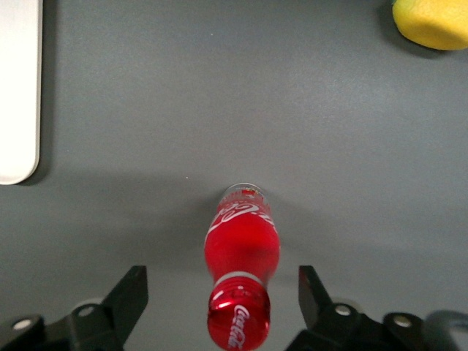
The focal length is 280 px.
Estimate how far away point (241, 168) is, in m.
0.292
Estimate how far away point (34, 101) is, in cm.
27.8
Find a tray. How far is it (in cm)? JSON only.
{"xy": [19, 88], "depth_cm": 27.8}
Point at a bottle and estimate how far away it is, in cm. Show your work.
Location: (241, 251)
Endpoints: (208, 267), (276, 267)
Span in the image = 276 − 208 = 68 px
Real span ≈ 4.0 cm
Depth = focal length × real span / span in the image = 280 × 4.0 / 68 = 16.5 cm
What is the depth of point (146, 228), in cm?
30.3
